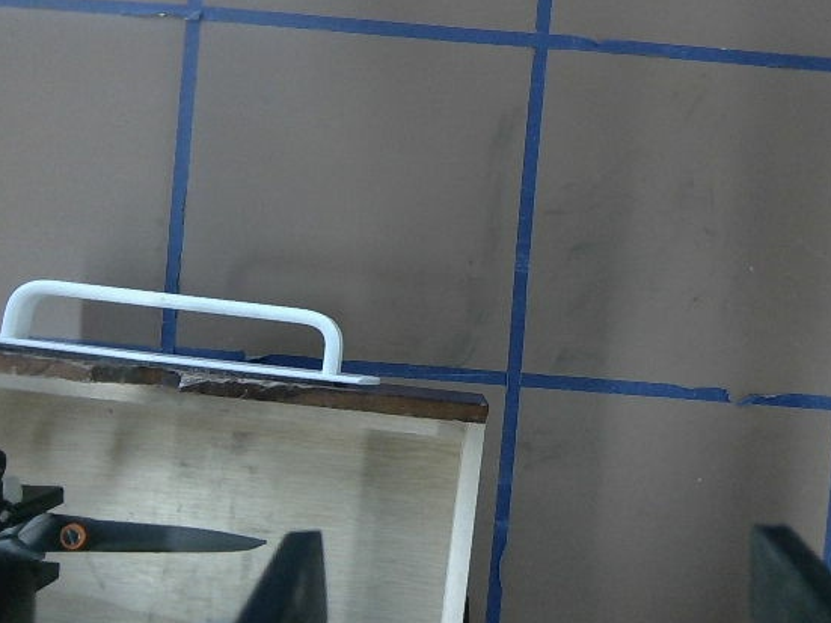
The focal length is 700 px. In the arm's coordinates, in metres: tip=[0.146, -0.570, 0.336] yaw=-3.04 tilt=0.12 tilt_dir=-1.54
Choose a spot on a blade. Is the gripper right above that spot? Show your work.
Blade: pixel (52, 533)
Going straight down, the gripper lands at: (494, 382)
Offset right in the picture ≈ -0.194 m
Offset up in the picture ≈ -0.039 m
Picture right, in the arm's axes = (cos(yaw), sin(yaw)) = (cos(-3.04), sin(-3.04)) = (-0.995, -0.101)
Picture up, in the arm's axes = (-sin(yaw), cos(yaw)) = (0.101, -0.995)
Move = offset right × picture right + offset up × picture up = -0.194 × (-0.995, -0.101) + (-0.039) × (0.101, -0.995) = (0.189, 0.058) m
Target = tip + move = (0.146, -0.570) + (0.189, 0.058) = (0.335, -0.512) m
Distance to move = √(0.189² + 0.058²) = 0.198 m
Lined up (within 0.02 m)? 0.198 ≥ 0.02, so no
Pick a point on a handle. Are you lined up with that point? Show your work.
Handle: pixel (18, 311)
Going straight down, the gripper lands at: (494, 382)
Offset right in the picture ≈ -0.239 m
Offset up in the picture ≈ 0.055 m
Picture right, in the arm's axes = (cos(yaw), sin(yaw)) = (cos(-3.04), sin(-3.04)) = (-0.995, -0.101)
Picture up, in the arm's axes = (-sin(yaw), cos(yaw)) = (0.101, -0.995)
Move = offset right × picture right + offset up × picture up = -0.239 × (-0.995, -0.101) + 0.055 × (0.101, -0.995) = (0.243, -0.031) m
Target = tip + move = (0.146, -0.570) + (0.243, -0.031) = (0.389, -0.601) m
Distance to move = √(0.243² + (-0.031)²) = 0.245 m
Lined up (within 0.02 m)? 0.245 ≥ 0.02, so no
